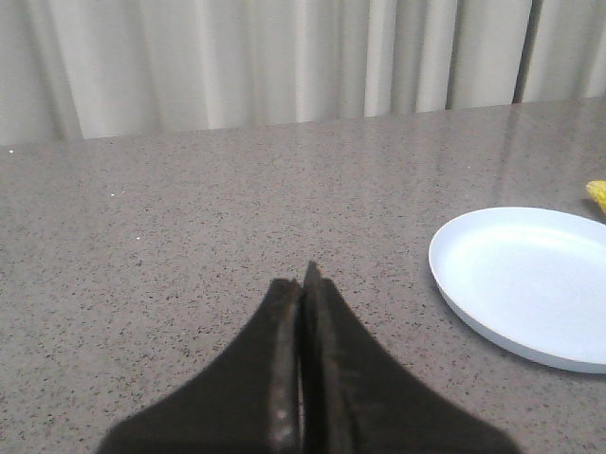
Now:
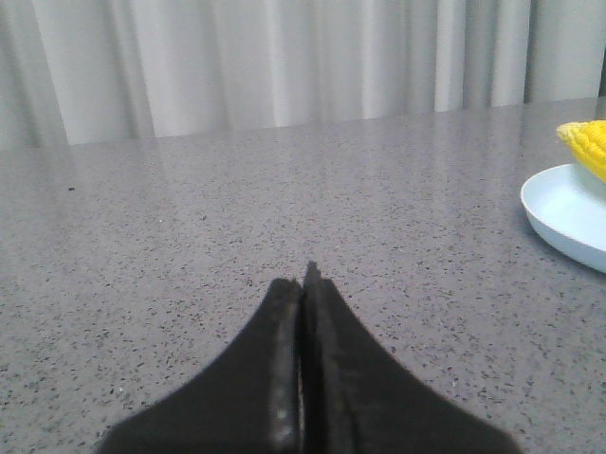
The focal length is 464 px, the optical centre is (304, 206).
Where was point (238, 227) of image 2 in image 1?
[174, 274]
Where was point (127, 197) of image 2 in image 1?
[58, 230]
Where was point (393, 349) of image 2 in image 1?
hidden
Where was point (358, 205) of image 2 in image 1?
[288, 245]
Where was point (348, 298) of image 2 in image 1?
hidden
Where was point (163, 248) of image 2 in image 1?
[101, 304]
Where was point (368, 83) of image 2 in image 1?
[301, 87]
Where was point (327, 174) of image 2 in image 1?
[260, 202]
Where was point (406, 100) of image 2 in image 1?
[338, 102]
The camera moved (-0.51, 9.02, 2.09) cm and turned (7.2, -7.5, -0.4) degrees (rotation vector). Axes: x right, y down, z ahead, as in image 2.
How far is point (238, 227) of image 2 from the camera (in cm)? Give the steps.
In image 1: (174, 274)
Lens distortion: small
Corrected for the turn = (174, 274) rotated by (-7.2, 7.5, 0.4) degrees = (234, 332)
Shift in y = 332 - 227 = 105 px
Pixels from centre = 332 - 206 = 126 px
Depth = (focal length * move down - pixels from centre * move ahead) / shift = (464 * 9.02 - 126 * 2.09) / 105 = (4185.28 - 263.34) / 105 = 3921.94 / 105 = 37.4 cm
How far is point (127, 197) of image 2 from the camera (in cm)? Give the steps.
In image 1: (58, 230)
Lens distortion: small
Corrected for the turn = (58, 230) rotated by (-7.2, 7.5, 0.4) degrees = (128, 285)
Shift in y = 285 - 197 = 88 px
Pixels from centre = 285 - 206 = 79 px
Depth = (focal length * move down - pixels from centre * move ahead) / shift = (464 * 9.02 - 79 * 2.09) / 88 = (4185.28 - 165.11) / 88 = 4020.17 / 88 = 45.7 cm
